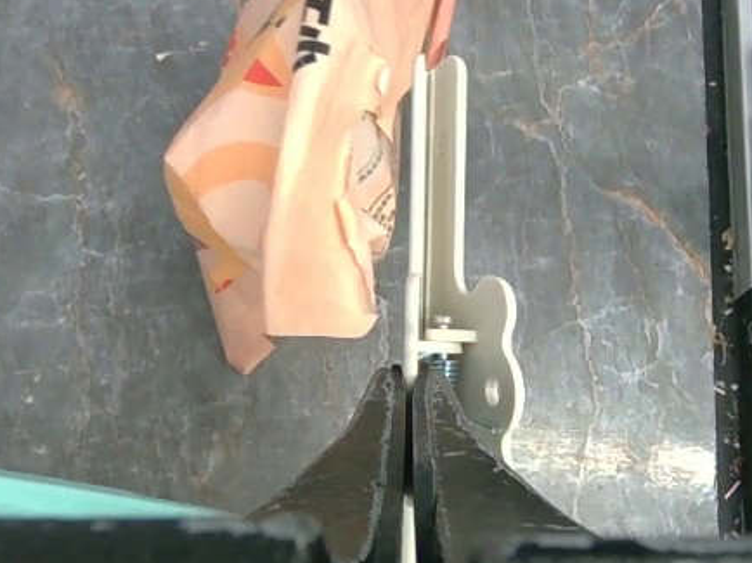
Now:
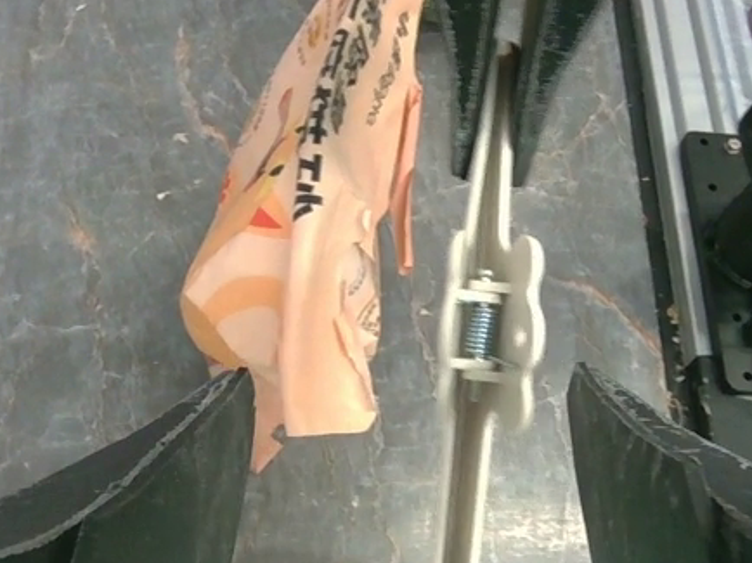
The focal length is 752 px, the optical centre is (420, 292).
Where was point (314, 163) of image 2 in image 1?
[323, 2]
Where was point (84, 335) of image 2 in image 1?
[63, 205]
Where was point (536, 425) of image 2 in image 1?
[557, 349]
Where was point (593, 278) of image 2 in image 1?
[642, 189]
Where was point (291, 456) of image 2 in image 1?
[284, 358]
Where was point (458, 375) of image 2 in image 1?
moved
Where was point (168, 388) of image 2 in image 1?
[154, 273]
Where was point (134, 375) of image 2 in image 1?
[116, 254]
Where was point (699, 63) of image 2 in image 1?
out of view
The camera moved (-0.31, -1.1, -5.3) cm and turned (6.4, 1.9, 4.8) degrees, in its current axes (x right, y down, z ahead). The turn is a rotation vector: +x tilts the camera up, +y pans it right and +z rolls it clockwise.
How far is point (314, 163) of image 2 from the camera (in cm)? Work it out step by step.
Same point in image 1: (323, 2)
Lens distortion: small
Without the rotation = (323, 2) rotated by (-6.4, -1.9, -4.8) degrees = (282, 103)
Disparity in y = 103 - 163 = -60 px
Pixels from centre = 103 - 292 = -189 px
Depth = (focal length * move down - pixels from centre * move ahead) / disparity = (752 * (-1.1) - (-189) * (-5.3)) / (-60) = (-827.2 - 1001.7) / (-60) = -1828.9 / (-60) = 30.5 cm
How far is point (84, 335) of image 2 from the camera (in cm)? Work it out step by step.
Same point in image 1: (63, 205)
Lens distortion: small
Without the rotation = (63, 205) rotated by (-6.4, -1.9, -4.8) degrees = (31, 320)
Disparity in x = 31 - 84 = -53 px
Pixels from centre = 31 - 420 = -389 px
Depth = (focal length * move right - pixels from centre * move ahead) / disparity = (752 * (-0.31) - (-389) * (-5.3)) / (-53) = (-233.12 - 2061.7) / (-53) = -2294.82 / (-53) = 43.3 cm
